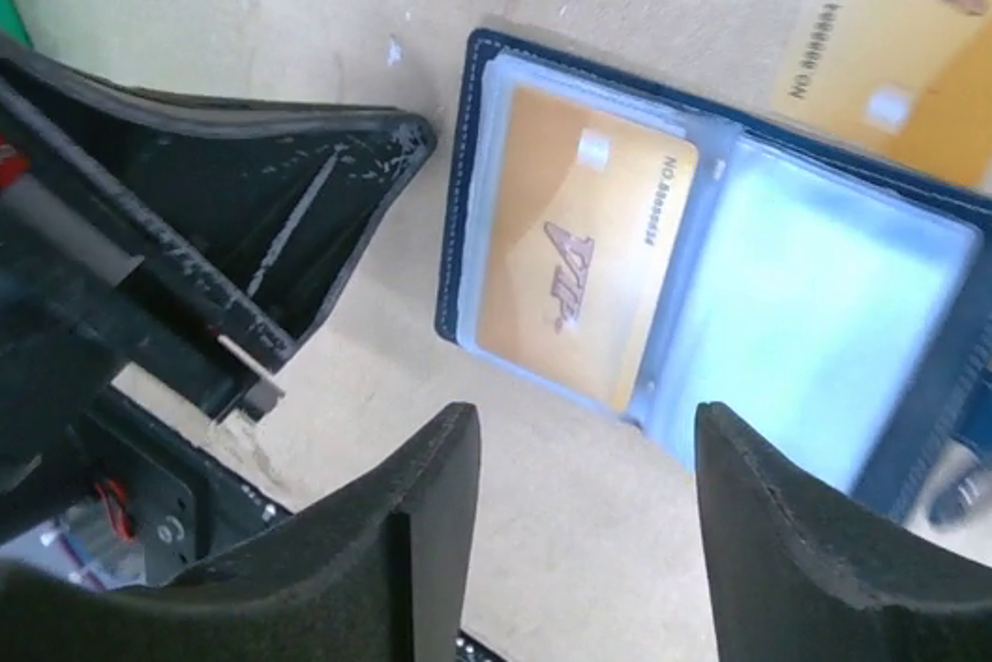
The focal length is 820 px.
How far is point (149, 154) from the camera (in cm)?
18.3
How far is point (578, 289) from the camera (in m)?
0.234
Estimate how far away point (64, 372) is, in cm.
17.7
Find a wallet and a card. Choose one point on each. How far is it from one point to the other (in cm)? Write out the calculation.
Wallet: at (698, 259), depth ≈ 21.3 cm
Card: at (599, 171), depth ≈ 21.7 cm
Offset across the image ≈ 3.5 cm
Depth offset = 21.7 − 21.3 = 0.4 cm
Total distance = √(offset across the image² + depth offset²) = √(3.5² + 0.4²) = 3.5 cm
